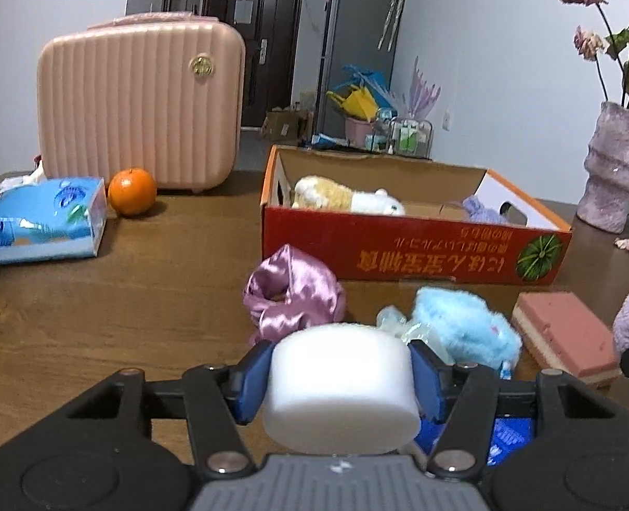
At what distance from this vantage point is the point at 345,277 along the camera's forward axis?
0.359 m

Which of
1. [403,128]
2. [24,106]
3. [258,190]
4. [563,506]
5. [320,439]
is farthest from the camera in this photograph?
[24,106]

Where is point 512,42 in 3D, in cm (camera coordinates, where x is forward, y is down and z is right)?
(119.6, -83.0, 75.1)

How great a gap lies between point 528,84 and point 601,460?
144.9 centimetres

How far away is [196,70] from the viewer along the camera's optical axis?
0.433 metres

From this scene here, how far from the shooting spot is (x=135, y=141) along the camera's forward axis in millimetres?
467

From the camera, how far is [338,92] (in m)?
2.703

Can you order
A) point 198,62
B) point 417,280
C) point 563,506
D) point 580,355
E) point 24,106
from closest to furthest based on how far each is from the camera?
1. point 563,506
2. point 580,355
3. point 417,280
4. point 198,62
5. point 24,106

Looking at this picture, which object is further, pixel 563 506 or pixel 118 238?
pixel 118 238

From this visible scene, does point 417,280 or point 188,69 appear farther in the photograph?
point 188,69

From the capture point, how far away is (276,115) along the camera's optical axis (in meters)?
4.062

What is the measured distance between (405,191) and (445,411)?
48.8 cm

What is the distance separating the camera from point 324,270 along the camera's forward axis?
27.2 cm

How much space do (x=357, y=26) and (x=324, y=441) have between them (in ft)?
10.144

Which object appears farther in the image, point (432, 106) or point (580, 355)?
point (432, 106)

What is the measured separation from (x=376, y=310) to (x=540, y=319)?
0.139 meters

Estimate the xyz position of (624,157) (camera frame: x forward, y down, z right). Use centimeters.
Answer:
(50.8, -17.5, 54.1)

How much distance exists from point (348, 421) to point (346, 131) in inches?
114.43

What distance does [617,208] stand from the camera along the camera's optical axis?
0.557 meters

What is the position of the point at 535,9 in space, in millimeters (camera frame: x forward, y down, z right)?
(1015, -886, 773)

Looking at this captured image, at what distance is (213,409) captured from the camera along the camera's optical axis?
0.081 meters

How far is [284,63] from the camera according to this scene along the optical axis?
4.282 metres

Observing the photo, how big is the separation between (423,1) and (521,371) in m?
2.601
